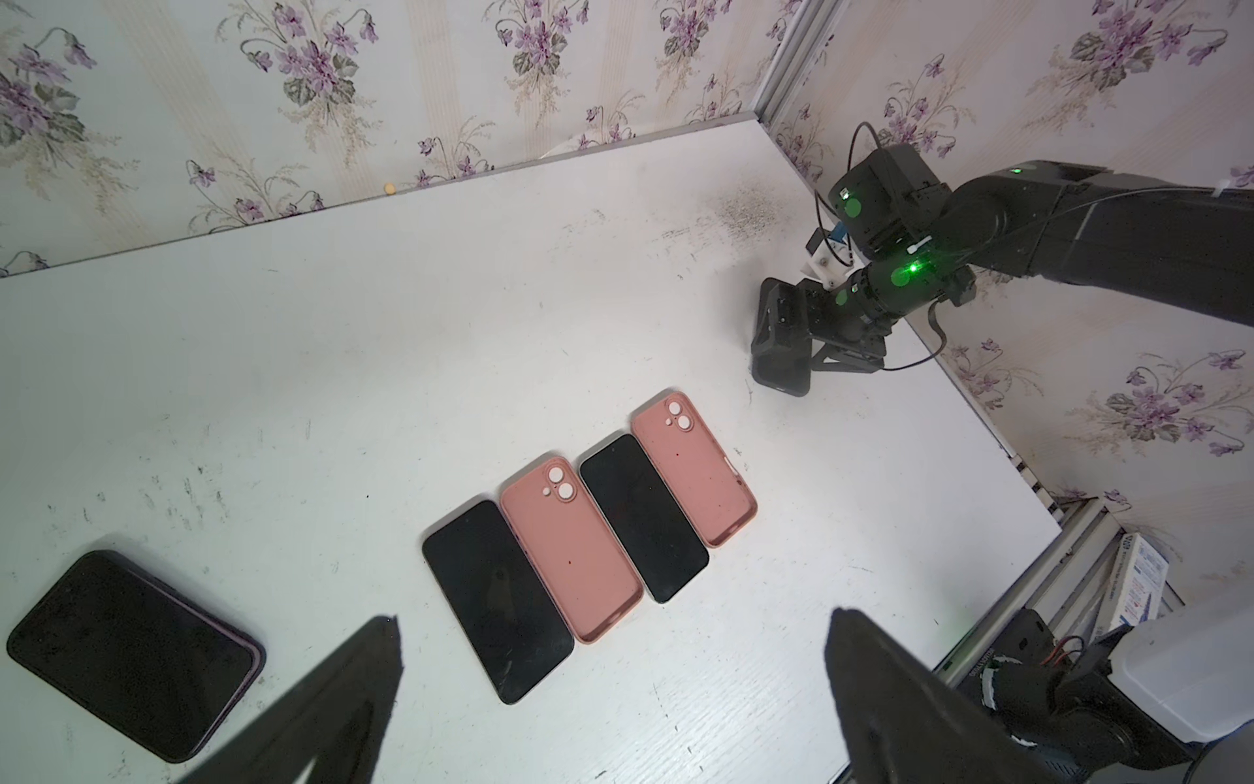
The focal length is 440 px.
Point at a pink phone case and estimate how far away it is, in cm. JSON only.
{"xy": [559, 526], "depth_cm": 41.9}
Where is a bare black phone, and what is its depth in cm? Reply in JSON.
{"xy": [637, 504], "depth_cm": 44.0}
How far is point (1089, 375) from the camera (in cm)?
56.4
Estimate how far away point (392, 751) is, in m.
0.33
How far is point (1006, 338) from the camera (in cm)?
62.6
